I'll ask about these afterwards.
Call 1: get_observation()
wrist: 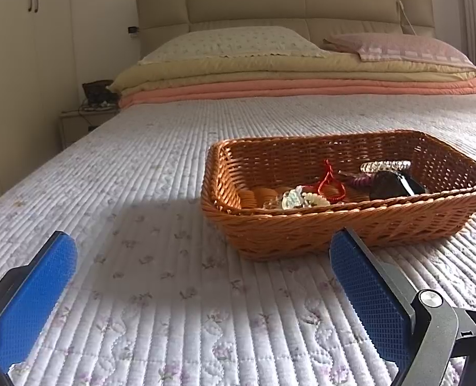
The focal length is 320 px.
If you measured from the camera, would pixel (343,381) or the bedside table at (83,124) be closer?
Pixel (343,381)
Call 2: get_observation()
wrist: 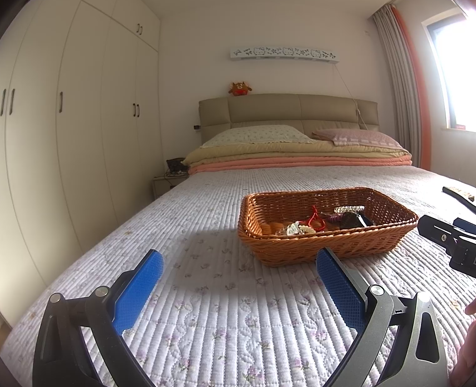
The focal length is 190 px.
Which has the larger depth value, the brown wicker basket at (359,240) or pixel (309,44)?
Pixel (309,44)
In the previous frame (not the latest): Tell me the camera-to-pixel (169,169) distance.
Around 482 mm
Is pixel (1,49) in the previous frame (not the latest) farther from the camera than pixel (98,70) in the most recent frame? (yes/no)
Yes
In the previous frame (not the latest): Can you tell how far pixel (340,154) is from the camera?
Around 384 mm
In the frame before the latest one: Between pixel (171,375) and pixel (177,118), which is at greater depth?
Pixel (177,118)
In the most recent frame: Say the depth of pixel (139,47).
Around 1303 mm
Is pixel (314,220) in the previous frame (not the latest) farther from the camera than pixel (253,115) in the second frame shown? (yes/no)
No
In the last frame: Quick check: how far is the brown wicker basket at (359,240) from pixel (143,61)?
Around 2171 mm
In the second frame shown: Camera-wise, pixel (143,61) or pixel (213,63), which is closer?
Pixel (143,61)
